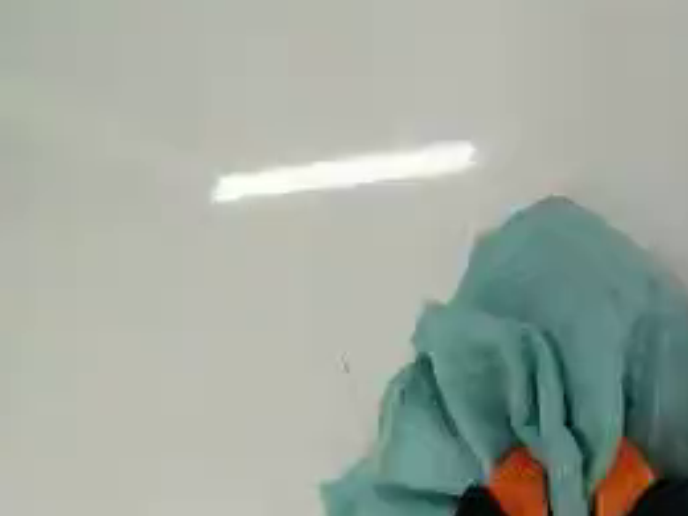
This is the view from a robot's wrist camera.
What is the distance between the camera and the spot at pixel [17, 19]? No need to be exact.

I'd say 0.48 metres.

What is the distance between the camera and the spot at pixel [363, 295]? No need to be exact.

I'd say 0.31 metres.

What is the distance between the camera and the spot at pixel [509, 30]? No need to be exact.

I'd say 0.29 metres.

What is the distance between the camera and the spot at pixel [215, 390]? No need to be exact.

I'd say 0.35 metres.

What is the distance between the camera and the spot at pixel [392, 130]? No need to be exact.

I'd say 0.32 metres.

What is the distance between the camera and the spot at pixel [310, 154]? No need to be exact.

I'd say 0.34 metres.

